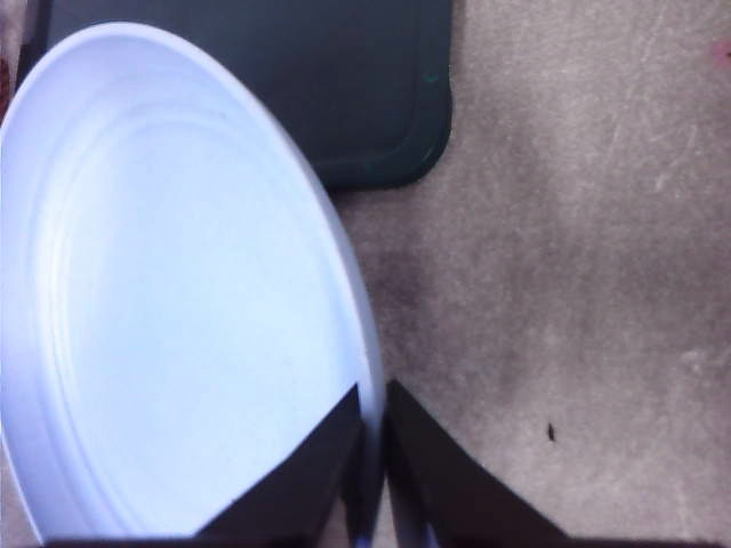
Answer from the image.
Where along the depth axis is the plate at (183, 284), counting from the camera? Give it in mm. Just the number.
171
How long would a straight line from the plate at (183, 284) to the point at (290, 234) be? Give it in mm. Just the number.
56
Distance, the point at (537, 211) to the point at (39, 450)? Give it in mm. Just the number.
217
